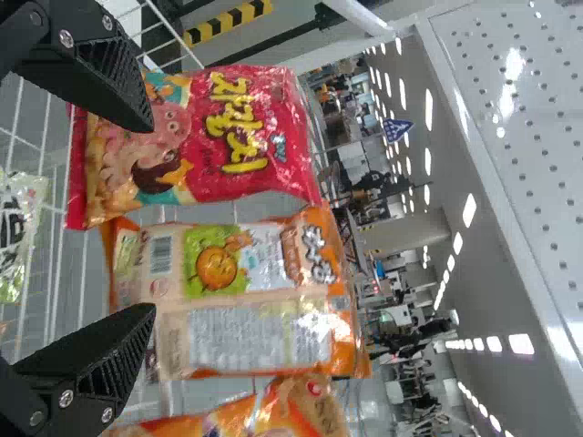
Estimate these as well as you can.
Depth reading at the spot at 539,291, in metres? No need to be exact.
0.28 m or so.
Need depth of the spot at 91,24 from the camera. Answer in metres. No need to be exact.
Its depth is about 0.11 m.
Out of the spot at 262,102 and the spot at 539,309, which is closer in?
The spot at 539,309.
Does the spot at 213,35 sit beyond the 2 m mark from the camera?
Yep.
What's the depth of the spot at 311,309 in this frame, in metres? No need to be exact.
Looks like 0.29 m.
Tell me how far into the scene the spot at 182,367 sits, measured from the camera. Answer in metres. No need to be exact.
The spot at 182,367 sits about 0.27 m away.
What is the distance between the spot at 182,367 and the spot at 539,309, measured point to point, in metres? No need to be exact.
About 0.28 m, straight-line.
